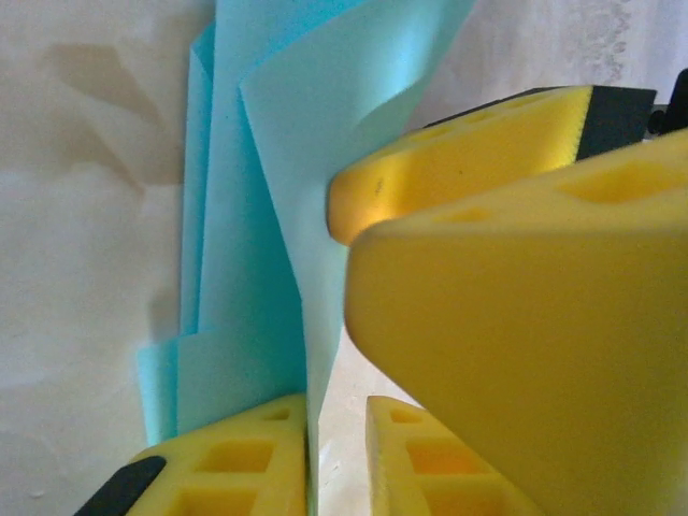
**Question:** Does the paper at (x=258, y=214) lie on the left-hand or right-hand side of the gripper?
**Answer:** Easy: left.

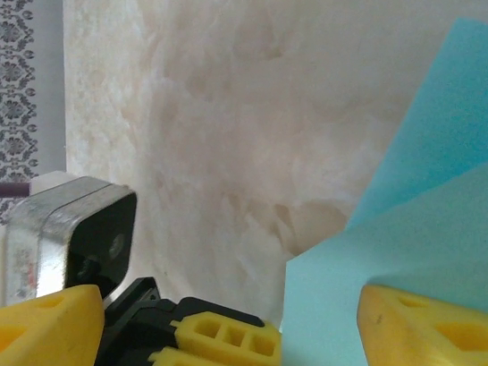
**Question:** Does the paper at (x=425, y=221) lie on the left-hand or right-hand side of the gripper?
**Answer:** Easy: right.

